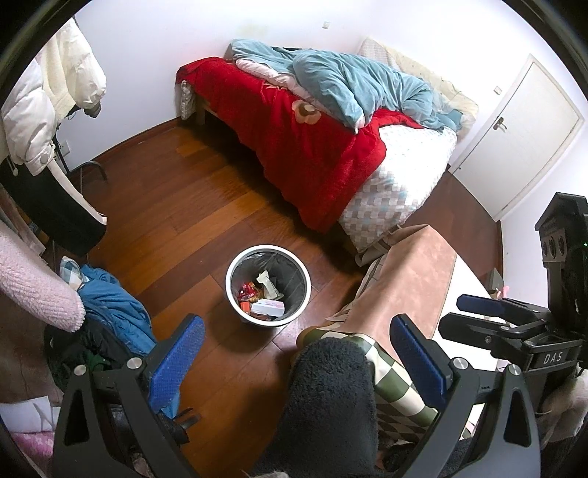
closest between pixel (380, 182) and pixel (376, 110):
pixel (380, 182)
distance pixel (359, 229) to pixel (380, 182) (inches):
8.0
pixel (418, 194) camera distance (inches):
28.2
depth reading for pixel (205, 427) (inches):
22.2
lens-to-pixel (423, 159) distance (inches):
35.4
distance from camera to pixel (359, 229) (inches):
33.6
